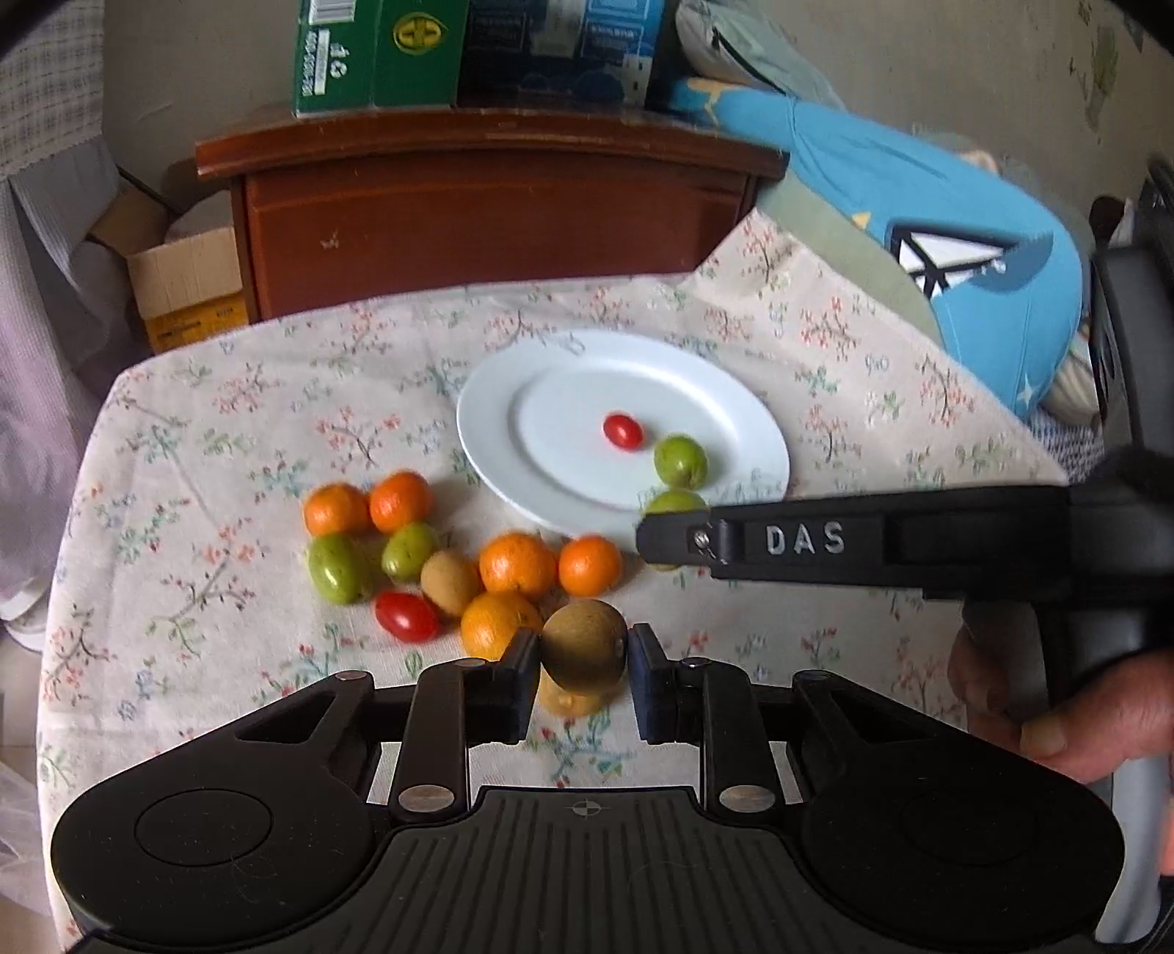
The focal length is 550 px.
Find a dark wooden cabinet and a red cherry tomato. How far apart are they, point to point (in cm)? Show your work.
Dark wooden cabinet: at (478, 219), depth: about 38.0 cm
Red cherry tomato: at (622, 430), depth: about 31.5 cm
Offset in the image plane: about 20.9 cm
Depth offset = 38.0 - 31.5 = 6.5 cm
Straight-line distance = sqrt(offset in the image plane^2 + depth offset^2) = sqrt(20.9^2 + 6.5^2) = 21.9 cm
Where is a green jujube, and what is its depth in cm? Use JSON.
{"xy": [680, 461], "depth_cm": 29.0}
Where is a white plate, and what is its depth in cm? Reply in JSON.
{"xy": [499, 448], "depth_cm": 29.8}
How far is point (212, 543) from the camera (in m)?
0.235
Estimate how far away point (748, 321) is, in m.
0.477
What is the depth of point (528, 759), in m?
0.194
